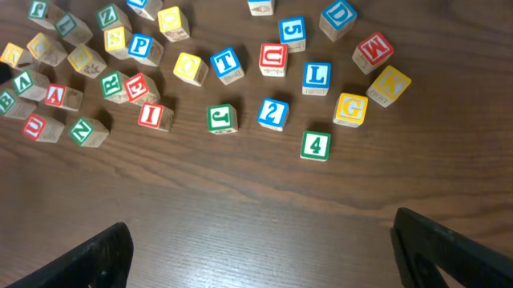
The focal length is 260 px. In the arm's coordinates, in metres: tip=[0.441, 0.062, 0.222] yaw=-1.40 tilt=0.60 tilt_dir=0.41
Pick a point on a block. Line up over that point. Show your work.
Block: at (393, 82)
Spot straight below the gripper: (284, 200)
Gap right in the image ≈ 0.121 m
Gap up in the image ≈ 0.130 m
Image right, in the arm's axes = (cos(yaw), sin(yaw)) = (cos(-1.40), sin(-1.40)) = (0.170, -0.985)
Image up, in the arm's axes = (-sin(yaw), cos(yaw)) = (0.985, 0.170)
Move = gap right × image right + gap up × image up = 0.121 × (0.170, -0.985) + 0.130 × (0.985, 0.170) = (0.149, -0.097) m
Goal = tip + move = (0.441, 0.062) + (0.149, -0.097) = (0.590, -0.035) m
Distance to move = √(0.149² + (-0.097)²) = 0.178 m
Already lined up (within 0.02 m)? 0.178 ≥ 0.02, so no
